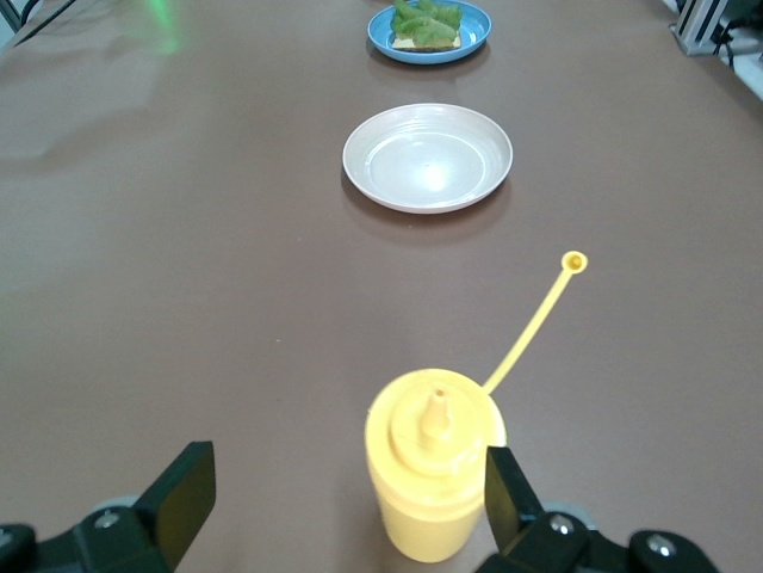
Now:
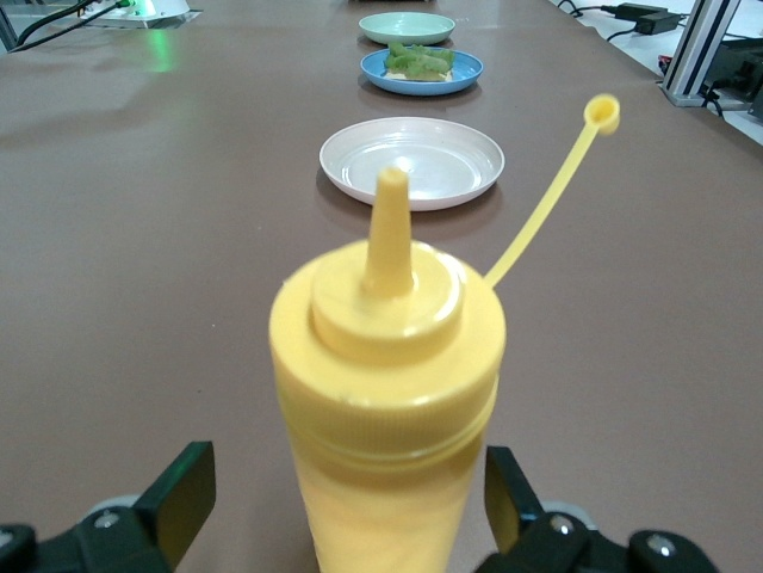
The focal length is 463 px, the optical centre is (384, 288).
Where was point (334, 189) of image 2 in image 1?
[358, 189]
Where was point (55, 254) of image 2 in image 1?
[133, 278]
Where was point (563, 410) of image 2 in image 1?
[559, 399]
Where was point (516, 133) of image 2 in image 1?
[525, 106]
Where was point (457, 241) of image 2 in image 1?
[471, 242]
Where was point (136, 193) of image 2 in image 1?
[184, 207]
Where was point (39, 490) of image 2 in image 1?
hidden
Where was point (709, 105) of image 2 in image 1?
[721, 50]
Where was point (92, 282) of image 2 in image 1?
[170, 303]
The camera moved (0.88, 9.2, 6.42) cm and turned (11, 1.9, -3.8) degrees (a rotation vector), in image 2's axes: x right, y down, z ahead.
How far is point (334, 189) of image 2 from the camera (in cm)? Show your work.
In image 1: (358, 189)
Lens distortion: small
Without the rotation = (358, 189) rotated by (-11, -1.9, 3.8) degrees = (347, 277)
Disparity in y = 277 − 189 = 88 px
Pixels from centre = 277 − 288 = -11 px
Depth = (focal length × move down − pixels from centre × move ahead) ÷ disparity = (463 × 9.2 − (-11) × 6.42) ÷ 88 = (4259.6 − (-70.62)) ÷ 88 = 4330.22 ÷ 88 = 49.2 cm
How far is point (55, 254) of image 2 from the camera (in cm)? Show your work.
In image 1: (133, 278)
Lens distortion: small
Without the rotation = (133, 278) rotated by (-11, -1.9, 3.8) degrees = (108, 350)
Disparity in y = 350 − 254 = 96 px
Pixels from centre = 350 − 288 = 62 px
Depth = (focal length × move down − pixels from centre × move ahead) ÷ disparity = (463 × 9.2 − 62 × 6.42) ÷ 96 = (4259.6 − 398.04) ÷ 96 = 3861.56 ÷ 96 = 40.2 cm
